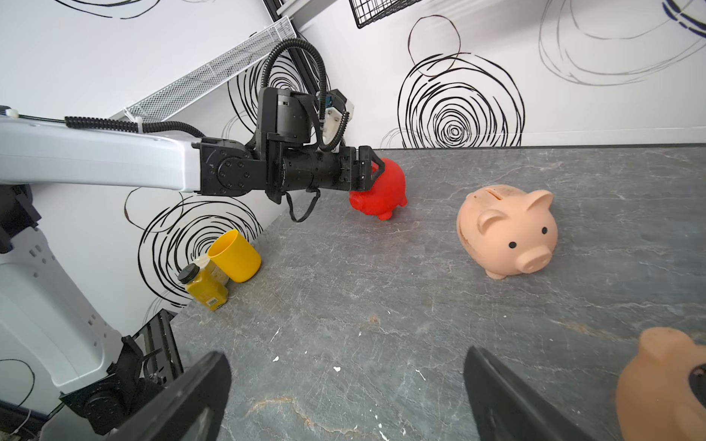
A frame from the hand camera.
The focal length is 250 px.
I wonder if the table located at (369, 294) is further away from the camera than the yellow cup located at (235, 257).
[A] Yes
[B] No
[B]
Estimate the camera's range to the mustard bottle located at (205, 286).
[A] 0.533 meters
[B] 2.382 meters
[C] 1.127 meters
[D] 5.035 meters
[A]
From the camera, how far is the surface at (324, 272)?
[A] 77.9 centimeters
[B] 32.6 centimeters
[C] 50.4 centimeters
[C]
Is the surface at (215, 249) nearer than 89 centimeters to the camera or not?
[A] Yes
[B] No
[A]
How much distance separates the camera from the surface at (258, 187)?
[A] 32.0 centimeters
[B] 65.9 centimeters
[A]
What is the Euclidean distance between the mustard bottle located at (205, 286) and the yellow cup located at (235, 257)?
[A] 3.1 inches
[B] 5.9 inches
[A]
